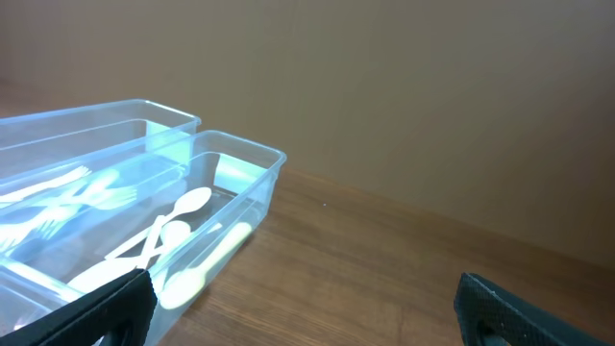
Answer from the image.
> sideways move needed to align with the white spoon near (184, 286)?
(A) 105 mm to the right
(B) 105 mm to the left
(B) 105 mm to the left
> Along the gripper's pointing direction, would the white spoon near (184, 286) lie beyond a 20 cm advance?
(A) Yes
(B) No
(B) No
